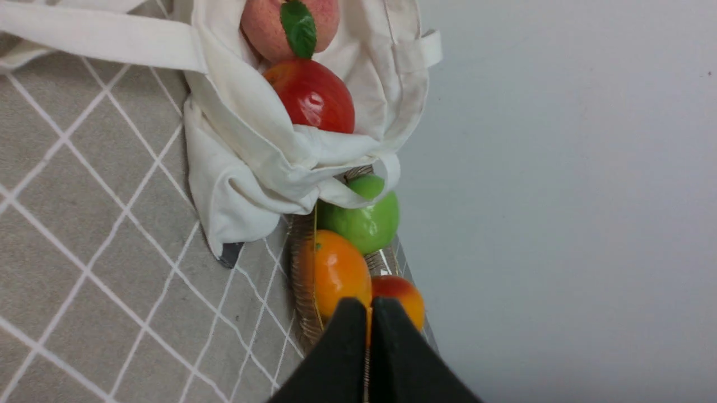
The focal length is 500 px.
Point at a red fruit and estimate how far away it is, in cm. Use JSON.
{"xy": [315, 95], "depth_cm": 34.6}
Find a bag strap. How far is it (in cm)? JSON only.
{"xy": [105, 35], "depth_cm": 22.3}
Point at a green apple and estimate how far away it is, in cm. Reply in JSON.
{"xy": [367, 225], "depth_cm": 44.7}
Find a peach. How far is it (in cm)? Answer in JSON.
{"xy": [262, 27], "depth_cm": 36.7}
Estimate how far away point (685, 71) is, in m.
0.528
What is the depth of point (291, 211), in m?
0.362
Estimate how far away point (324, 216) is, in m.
0.447
